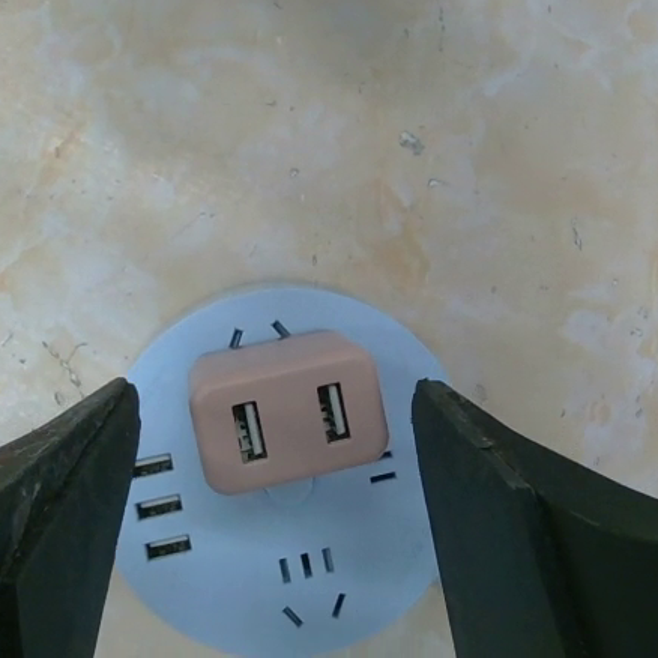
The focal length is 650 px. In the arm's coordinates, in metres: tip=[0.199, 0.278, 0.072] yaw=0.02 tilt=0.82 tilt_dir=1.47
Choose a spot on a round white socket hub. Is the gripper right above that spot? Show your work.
Round white socket hub: pixel (293, 567)
Going straight down, the gripper lands at: (279, 391)
Gap right in the image ≈ 0.008 m
Gap up in the image ≈ -0.057 m
Image right, in the arm's axes = (cos(yaw), sin(yaw)) = (cos(0.02), sin(0.02)) = (1.000, 0.020)
Image up, in the arm's axes = (-sin(yaw), cos(yaw)) = (-0.020, 1.000)
Move = gap right · image right + gap up · image up = 0.008 · (1.000, 0.020) + (-0.057) · (-0.020, 1.000) = (0.009, -0.057) m
New position = tip + move = (0.199, 0.278) + (0.009, -0.057) = (0.208, 0.221) m
Length of the move = √(0.009² + (-0.057)²) = 0.058 m
Lined up (within 0.02 m)? 0.058 ≥ 0.02, so no
